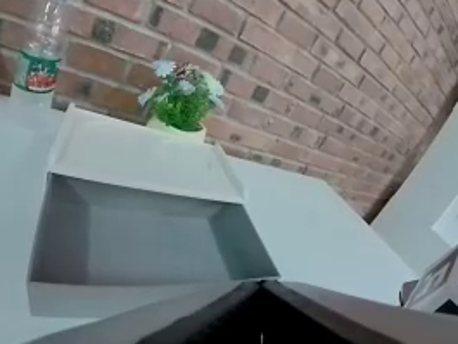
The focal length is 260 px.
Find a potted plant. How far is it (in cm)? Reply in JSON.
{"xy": [185, 92], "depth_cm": 43.0}
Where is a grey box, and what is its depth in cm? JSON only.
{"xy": [113, 249], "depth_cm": 25.0}
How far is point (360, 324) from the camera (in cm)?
6.6
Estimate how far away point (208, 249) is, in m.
0.325
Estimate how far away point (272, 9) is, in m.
0.533
